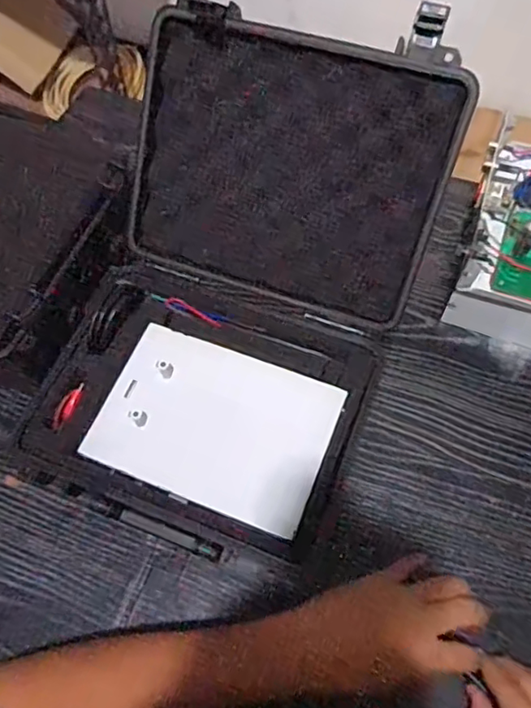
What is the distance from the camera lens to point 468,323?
0.62 m

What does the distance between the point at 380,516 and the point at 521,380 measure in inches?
8.63

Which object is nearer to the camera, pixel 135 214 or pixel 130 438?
pixel 130 438

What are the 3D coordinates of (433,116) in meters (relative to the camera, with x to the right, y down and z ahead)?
(0.134, -0.188, 0.458)

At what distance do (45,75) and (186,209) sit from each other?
0.98 metres

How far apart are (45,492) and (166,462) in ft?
0.50

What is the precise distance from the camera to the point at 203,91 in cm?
51.0

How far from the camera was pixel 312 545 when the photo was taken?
51.2cm

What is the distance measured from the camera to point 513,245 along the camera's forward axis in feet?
1.96

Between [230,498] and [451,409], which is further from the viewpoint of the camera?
[451,409]

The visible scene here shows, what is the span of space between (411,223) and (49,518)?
43.8 cm

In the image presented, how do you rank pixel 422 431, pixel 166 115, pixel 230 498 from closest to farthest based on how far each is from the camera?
pixel 230 498, pixel 166 115, pixel 422 431

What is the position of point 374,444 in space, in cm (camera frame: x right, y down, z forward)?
(11.2, 9.3, 57.9)

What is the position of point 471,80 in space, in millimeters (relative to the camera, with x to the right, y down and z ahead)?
(155, -205, 435)

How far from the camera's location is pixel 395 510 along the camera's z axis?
54.2 centimetres

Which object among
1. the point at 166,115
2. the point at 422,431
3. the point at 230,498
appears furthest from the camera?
the point at 422,431

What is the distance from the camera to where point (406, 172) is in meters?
0.48

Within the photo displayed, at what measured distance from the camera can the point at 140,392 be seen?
0.52 metres

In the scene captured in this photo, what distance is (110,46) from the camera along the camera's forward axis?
1019 millimetres

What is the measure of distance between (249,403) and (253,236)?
0.522 ft

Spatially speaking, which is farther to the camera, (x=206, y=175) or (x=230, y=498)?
(x=206, y=175)

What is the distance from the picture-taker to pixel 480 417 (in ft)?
1.95

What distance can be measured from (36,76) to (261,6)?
0.54 m
